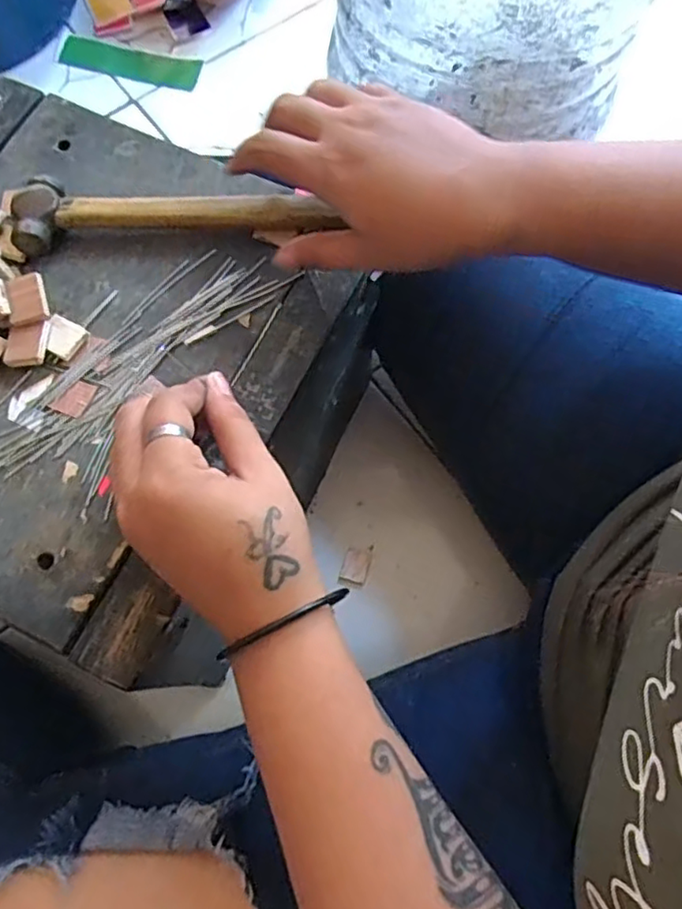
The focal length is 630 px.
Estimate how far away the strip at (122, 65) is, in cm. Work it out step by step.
Opposite edges: (61, 49), (199, 77)
True span ≈ 14.8 cm
Span in the image = √((199 - 61)² + (77 - 49)²) = 141 px
Depth = focal length · true span / span in the image = 630 · 14.8 / 141 = 66.1 cm
